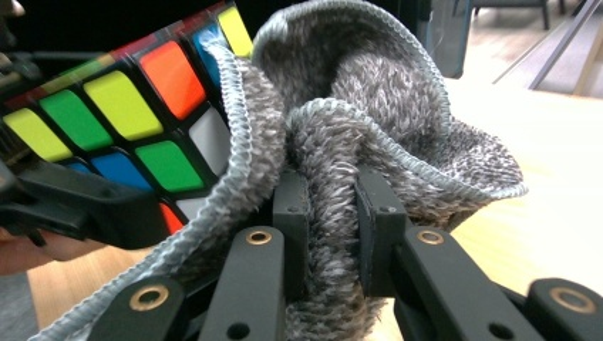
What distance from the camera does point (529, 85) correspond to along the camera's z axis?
5.218 ft

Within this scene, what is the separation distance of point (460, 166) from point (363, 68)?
1.92 inches

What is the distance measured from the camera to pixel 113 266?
29.5 cm

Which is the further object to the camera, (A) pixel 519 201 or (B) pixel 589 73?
(B) pixel 589 73

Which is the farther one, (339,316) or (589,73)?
(589,73)

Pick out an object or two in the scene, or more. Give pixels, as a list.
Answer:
- cloth (369,121)
- cube (128,107)

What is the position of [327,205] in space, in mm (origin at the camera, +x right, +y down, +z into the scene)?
(7, 10, 84)

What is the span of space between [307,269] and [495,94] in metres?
0.48

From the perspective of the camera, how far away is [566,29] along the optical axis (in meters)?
2.40

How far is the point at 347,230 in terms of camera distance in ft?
0.26

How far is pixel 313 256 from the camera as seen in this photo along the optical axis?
0.08 m

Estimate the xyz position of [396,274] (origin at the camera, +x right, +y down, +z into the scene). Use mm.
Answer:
(22, 24, 70)

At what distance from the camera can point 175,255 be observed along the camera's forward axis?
0.229 ft

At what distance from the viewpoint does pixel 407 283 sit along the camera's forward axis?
0.07 meters

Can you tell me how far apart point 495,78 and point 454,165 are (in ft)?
7.24

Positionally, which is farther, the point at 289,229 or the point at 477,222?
the point at 477,222

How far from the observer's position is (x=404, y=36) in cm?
10.9
